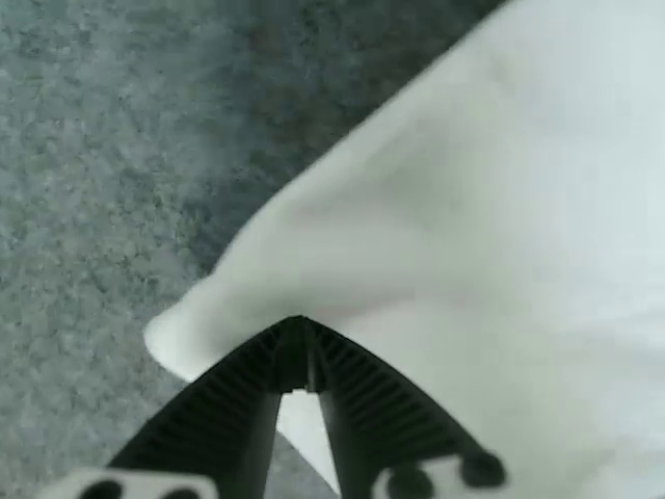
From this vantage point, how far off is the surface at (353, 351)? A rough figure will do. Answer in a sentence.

It's 11 centimeters away.

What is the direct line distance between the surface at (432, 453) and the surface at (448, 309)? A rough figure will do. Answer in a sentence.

They're about 7 centimeters apart.

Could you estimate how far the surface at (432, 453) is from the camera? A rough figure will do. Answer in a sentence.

Its depth is about 8 centimeters.

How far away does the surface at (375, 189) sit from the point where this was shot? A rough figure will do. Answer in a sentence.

I'd say 14 centimeters.

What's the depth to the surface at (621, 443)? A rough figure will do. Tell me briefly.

16 centimeters, roughly.

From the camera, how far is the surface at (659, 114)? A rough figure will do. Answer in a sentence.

It's 14 centimeters away.

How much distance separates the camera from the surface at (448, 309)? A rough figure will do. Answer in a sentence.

That's 15 centimeters.

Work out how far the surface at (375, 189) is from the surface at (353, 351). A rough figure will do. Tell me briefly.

Estimated: 5 centimeters.

